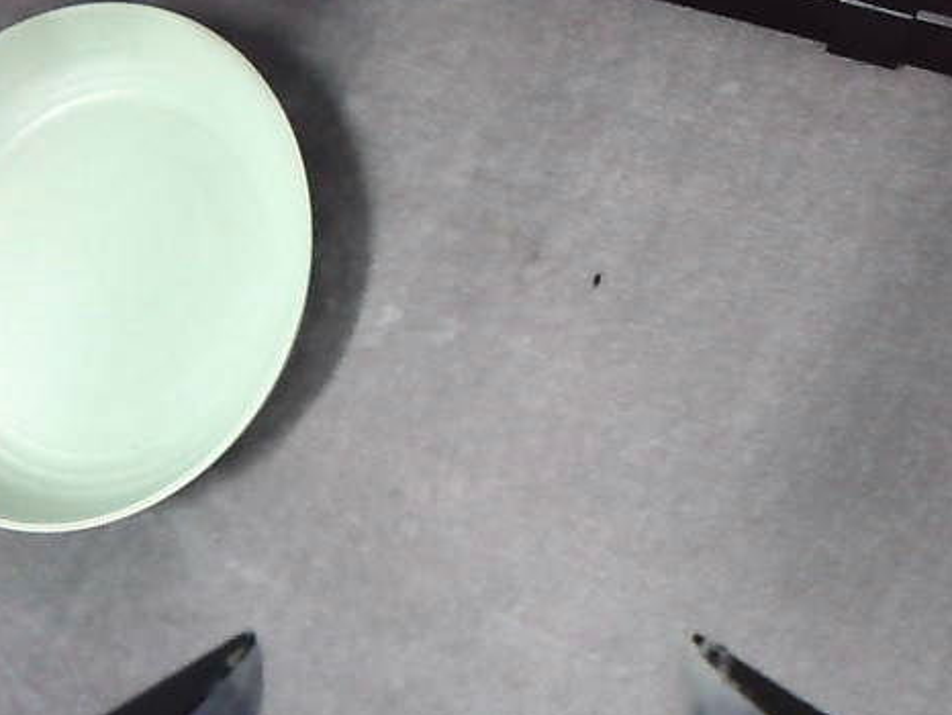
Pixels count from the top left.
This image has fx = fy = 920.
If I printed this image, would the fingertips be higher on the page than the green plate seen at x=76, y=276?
No.
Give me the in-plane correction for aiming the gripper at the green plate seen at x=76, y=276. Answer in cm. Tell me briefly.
Roughly 16.1cm left and 1.5cm up.
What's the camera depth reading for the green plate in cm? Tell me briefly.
Somewhere near 36.7cm.
